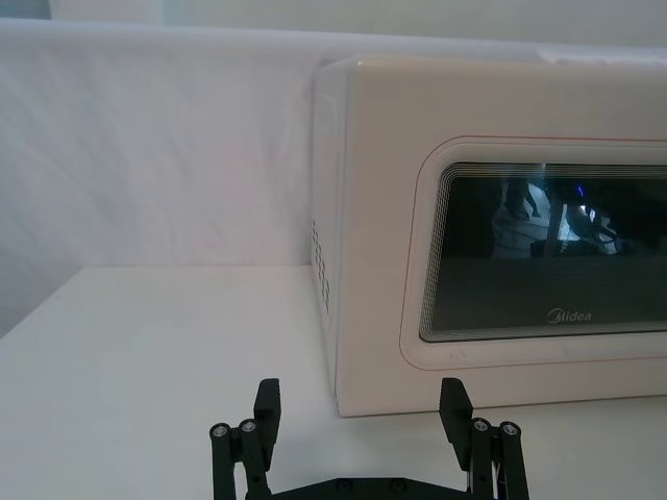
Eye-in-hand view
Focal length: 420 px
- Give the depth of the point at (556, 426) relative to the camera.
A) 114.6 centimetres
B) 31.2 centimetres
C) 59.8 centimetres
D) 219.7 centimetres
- B
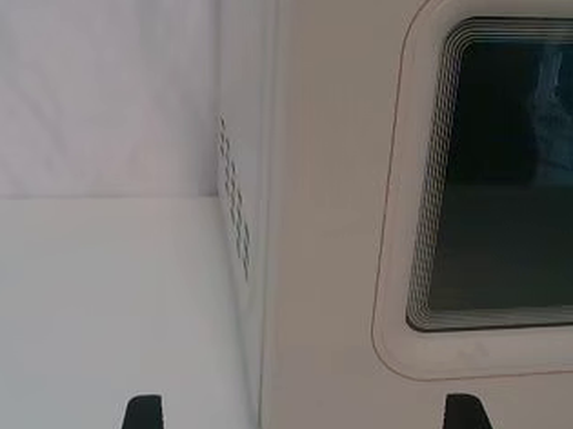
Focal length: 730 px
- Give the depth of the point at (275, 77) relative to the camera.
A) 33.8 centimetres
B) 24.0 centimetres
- B
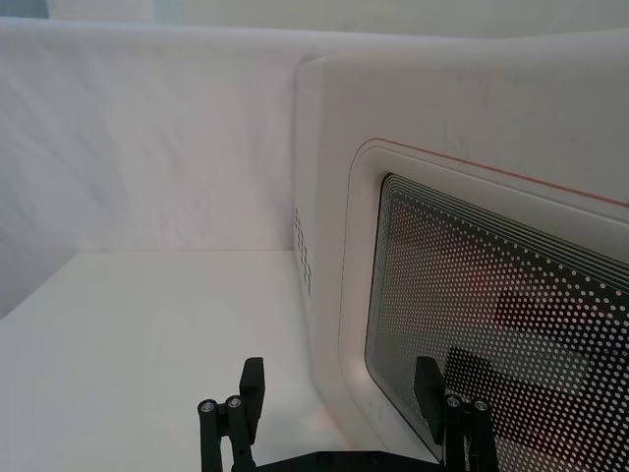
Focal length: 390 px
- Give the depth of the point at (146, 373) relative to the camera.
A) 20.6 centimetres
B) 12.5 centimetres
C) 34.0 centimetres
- C
